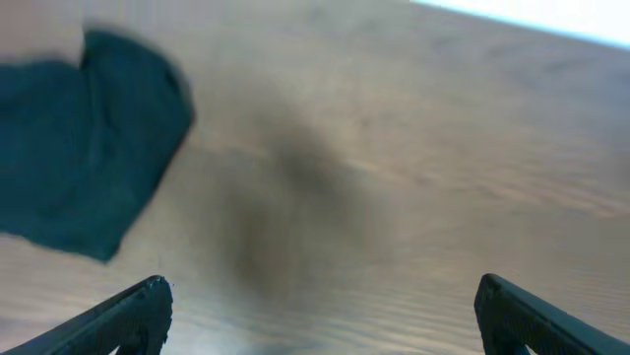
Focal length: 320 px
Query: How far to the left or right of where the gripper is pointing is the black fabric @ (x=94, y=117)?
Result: 0.211 metres left
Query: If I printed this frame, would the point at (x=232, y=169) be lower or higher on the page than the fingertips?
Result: higher
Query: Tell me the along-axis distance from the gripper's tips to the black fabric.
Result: 0.224 metres
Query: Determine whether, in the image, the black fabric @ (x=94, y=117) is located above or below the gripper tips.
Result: above
